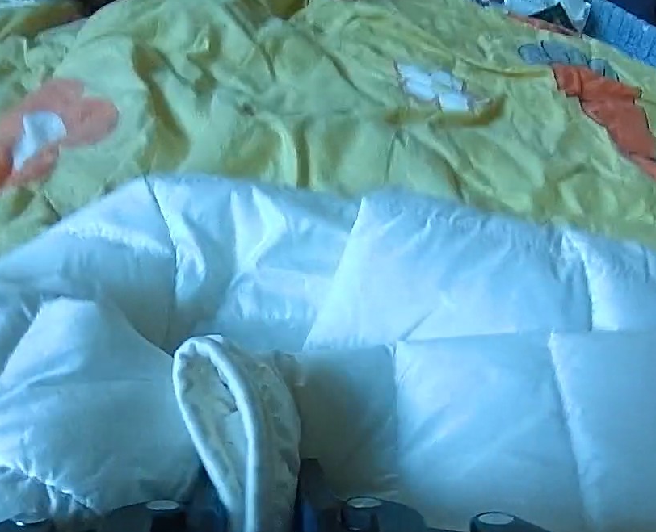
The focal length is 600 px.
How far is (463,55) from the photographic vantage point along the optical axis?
1.405 ft

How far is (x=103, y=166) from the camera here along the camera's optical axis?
261 millimetres

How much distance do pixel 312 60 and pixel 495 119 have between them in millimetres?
121

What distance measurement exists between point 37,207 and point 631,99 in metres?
0.443

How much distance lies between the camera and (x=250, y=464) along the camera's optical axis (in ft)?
0.376

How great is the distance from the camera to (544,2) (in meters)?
0.586

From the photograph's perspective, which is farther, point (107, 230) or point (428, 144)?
point (428, 144)

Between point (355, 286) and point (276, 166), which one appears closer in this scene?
point (355, 286)

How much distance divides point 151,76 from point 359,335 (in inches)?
7.93

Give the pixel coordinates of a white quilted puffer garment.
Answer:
(430, 377)

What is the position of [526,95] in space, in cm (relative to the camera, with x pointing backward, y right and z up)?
(-40.4, 14.2, 12.3)

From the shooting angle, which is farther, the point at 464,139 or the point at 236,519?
the point at 464,139

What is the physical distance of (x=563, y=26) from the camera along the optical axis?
57.9 centimetres

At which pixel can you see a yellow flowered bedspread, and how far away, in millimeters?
(237, 94), 322 millimeters

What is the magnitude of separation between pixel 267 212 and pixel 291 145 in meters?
0.090

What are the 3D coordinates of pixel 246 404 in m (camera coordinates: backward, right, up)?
(-0.122, -0.017, -0.028)

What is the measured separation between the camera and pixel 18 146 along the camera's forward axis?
27.5 cm

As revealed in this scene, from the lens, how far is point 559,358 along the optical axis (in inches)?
6.53

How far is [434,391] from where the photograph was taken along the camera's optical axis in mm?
158
